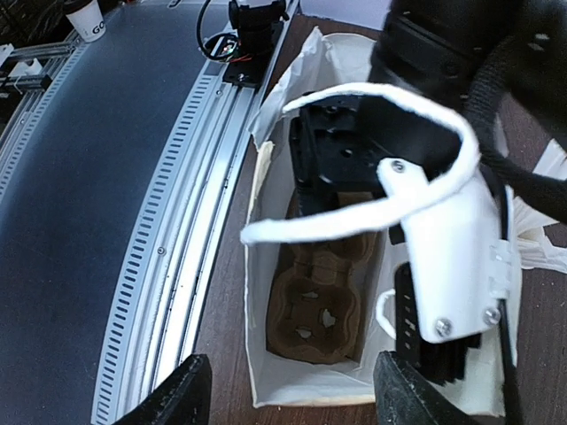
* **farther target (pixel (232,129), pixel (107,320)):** pixel (232,129)
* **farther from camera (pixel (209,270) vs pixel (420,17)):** pixel (209,270)
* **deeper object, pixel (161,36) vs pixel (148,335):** pixel (161,36)
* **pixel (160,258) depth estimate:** 38 centimeters
